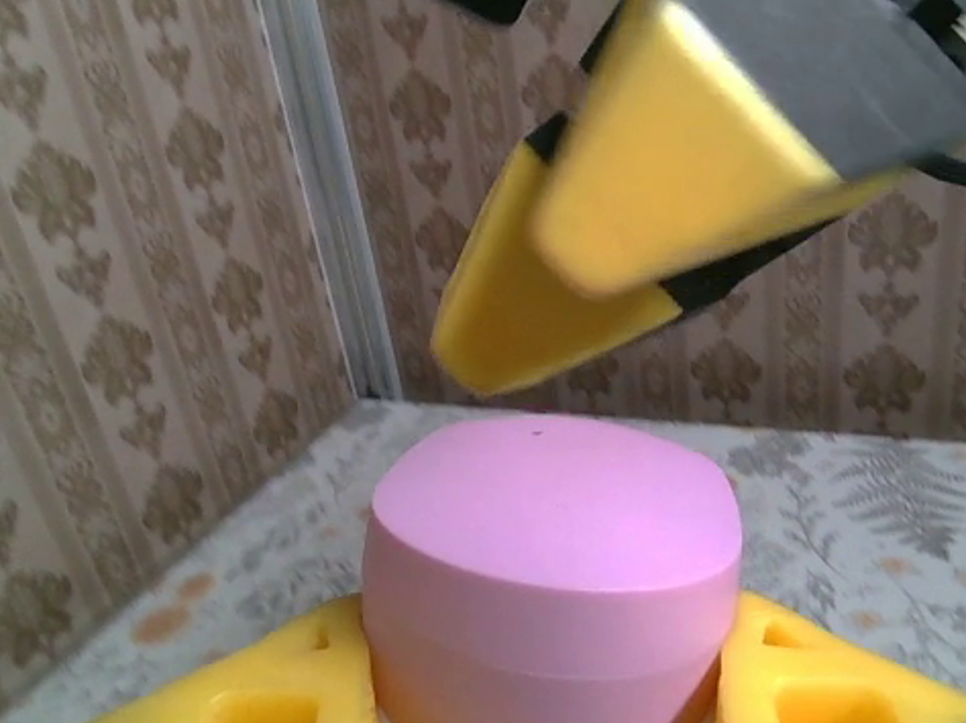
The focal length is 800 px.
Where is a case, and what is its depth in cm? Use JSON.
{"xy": [553, 589], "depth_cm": 6.6}
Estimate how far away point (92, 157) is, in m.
0.60
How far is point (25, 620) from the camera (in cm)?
56.1
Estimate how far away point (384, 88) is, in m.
0.77
